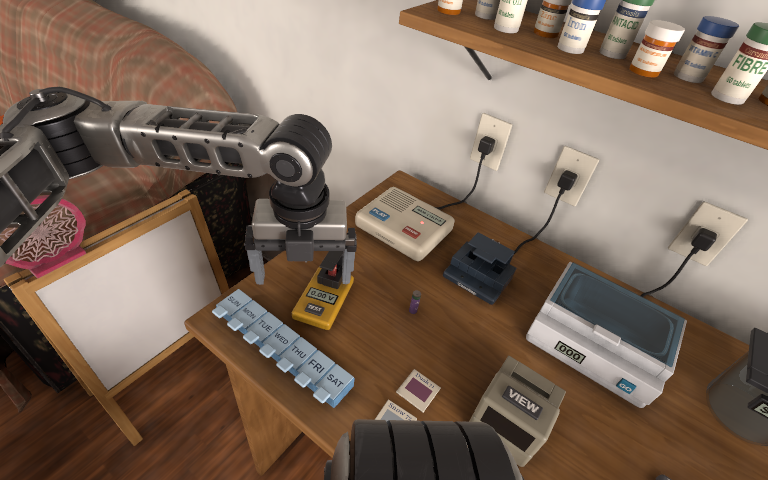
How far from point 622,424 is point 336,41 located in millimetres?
981

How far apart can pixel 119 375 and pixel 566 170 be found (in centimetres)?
120.2

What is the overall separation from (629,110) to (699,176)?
0.528ft

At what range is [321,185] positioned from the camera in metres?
0.499

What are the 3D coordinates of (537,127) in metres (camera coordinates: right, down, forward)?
(0.305, -0.223, 0.855)

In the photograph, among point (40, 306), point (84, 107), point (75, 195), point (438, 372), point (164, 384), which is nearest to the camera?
point (84, 107)

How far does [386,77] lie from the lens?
1012 mm

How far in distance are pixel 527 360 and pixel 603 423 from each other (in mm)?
137

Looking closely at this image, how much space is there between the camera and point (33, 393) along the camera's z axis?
133.4cm

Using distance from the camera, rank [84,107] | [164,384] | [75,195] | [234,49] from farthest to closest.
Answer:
[164,384] > [234,49] > [75,195] > [84,107]

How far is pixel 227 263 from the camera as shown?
1.653 m

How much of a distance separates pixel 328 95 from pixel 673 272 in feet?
2.956

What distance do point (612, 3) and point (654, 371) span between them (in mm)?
573

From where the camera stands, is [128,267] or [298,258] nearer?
[298,258]

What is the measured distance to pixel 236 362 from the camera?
66.3 centimetres

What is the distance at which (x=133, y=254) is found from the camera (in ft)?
3.456

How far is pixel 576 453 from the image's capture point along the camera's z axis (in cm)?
61.2

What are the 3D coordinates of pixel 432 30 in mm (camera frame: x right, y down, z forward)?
(75, -325, 668)

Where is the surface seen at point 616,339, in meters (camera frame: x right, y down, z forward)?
(0.353, 0.151, 0.655)

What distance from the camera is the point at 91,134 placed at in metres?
0.472

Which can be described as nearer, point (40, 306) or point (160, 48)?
point (40, 306)

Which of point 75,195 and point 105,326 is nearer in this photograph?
point 105,326

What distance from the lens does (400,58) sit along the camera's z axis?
37.92 inches
